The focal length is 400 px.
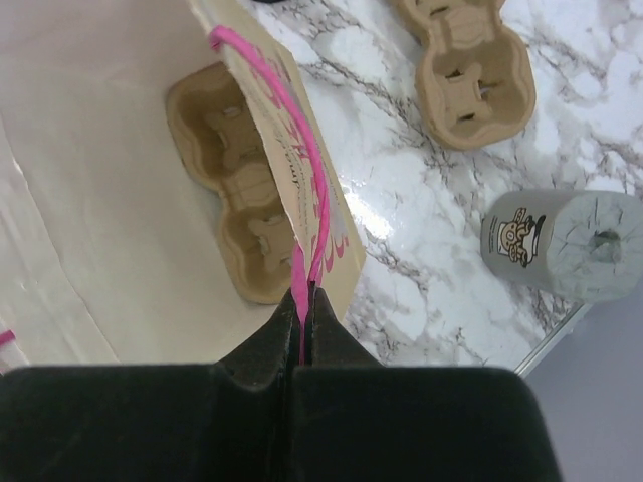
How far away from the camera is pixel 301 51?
0.402 m

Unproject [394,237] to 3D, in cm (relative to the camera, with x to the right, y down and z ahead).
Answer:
(7.7, -0.6, 43.6)

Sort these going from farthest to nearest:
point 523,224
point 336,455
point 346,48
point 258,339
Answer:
point 346,48 → point 523,224 → point 258,339 → point 336,455

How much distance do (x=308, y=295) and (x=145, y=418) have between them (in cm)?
10.0

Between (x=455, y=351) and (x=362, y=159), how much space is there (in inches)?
9.76

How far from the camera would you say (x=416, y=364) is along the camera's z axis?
0.457 meters

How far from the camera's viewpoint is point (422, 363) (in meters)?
0.457

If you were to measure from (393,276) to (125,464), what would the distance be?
0.422 meters

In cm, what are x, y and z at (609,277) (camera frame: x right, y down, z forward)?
(24.9, 3.0, 34.0)

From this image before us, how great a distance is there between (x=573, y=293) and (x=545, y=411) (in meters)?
0.193

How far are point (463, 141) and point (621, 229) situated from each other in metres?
0.156

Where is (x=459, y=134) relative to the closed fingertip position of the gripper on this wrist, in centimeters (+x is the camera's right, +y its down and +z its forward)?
(13.6, -12.5, 22.9)

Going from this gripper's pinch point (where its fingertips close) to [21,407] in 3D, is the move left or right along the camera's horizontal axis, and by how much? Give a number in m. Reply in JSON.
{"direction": "left", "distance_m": 0.019}

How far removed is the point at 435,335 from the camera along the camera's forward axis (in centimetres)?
45.5

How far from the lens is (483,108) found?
0.407 meters

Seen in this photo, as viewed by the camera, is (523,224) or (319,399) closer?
(319,399)

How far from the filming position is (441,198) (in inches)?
17.18

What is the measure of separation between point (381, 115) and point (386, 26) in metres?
0.091

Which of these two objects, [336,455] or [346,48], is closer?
[336,455]

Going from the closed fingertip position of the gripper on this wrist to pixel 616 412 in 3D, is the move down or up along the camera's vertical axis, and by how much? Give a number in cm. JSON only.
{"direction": "down", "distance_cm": 15.3}

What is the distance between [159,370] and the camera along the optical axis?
0.113 ft

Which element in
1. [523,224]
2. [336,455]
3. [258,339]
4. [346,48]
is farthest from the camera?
[346,48]

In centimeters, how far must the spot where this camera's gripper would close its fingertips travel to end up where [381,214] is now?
29.5

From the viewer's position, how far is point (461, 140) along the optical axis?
1.211ft

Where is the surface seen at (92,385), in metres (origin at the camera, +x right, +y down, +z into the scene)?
(-0.020, 0.012, 0.033)

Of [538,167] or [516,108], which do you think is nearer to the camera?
[516,108]

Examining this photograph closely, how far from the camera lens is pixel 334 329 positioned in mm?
99
